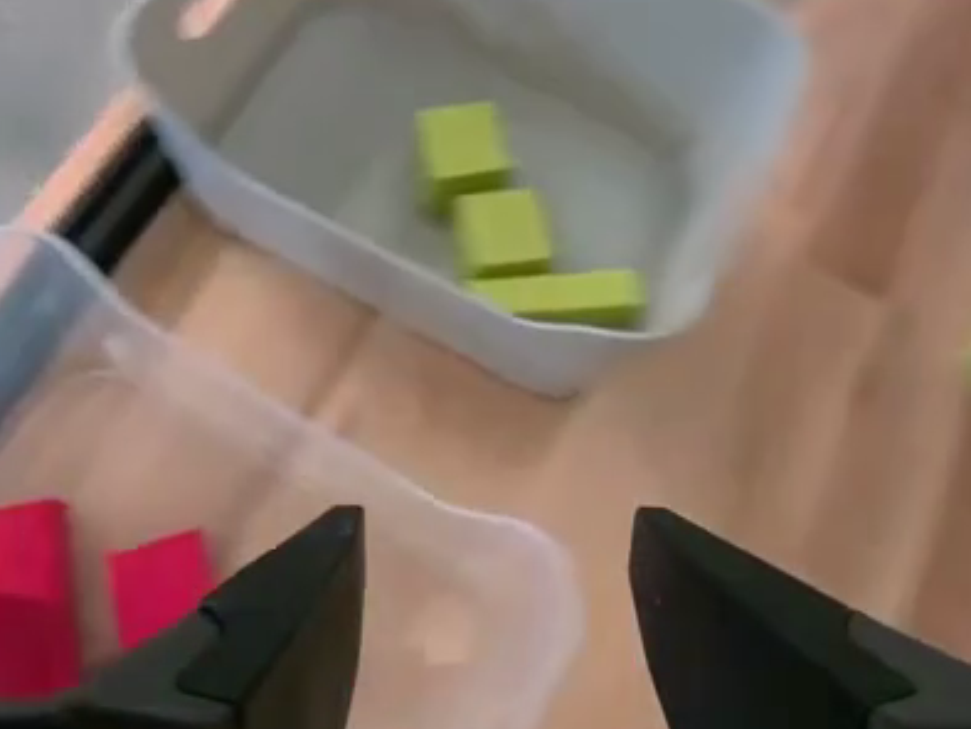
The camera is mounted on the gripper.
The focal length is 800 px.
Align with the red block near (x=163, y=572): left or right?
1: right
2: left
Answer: 2
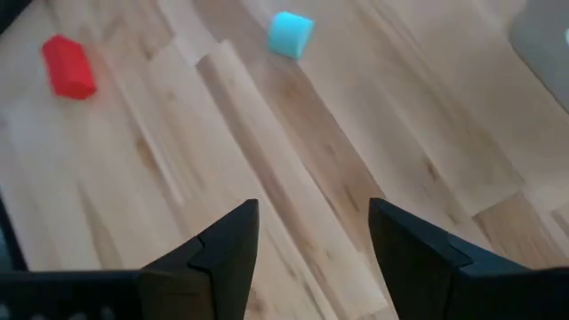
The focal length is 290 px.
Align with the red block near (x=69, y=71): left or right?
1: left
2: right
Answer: 1
